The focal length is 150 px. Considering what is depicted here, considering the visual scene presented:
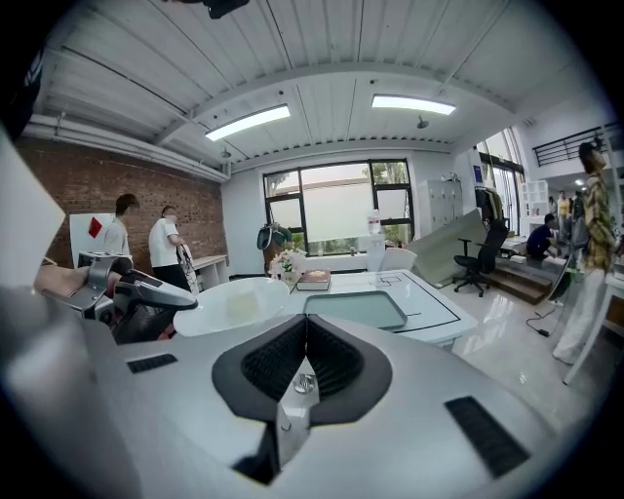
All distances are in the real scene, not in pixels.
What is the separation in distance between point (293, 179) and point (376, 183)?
1992 mm

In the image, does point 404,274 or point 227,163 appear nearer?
point 404,274

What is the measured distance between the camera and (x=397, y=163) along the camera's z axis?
2.98 meters

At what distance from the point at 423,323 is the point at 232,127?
98.68 inches

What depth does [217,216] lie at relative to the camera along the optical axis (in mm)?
3317

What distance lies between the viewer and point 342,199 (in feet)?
10.85

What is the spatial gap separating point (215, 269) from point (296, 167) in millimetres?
2908

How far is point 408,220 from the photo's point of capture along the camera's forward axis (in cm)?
312.9

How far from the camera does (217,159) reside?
2820mm

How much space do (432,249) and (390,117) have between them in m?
2.48

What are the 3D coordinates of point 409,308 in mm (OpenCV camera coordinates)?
(357, 230, 448)

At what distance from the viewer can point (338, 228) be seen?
11.177 ft

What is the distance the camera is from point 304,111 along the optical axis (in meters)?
1.79

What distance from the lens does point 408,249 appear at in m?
2.42

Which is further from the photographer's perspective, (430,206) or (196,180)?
(196,180)

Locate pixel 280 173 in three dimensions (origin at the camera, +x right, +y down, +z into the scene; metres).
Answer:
(-0.750, -1.789, 3.456)

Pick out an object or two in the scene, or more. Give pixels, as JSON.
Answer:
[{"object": "plate", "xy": [211, 314]}]

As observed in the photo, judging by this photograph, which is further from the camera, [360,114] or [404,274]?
[360,114]
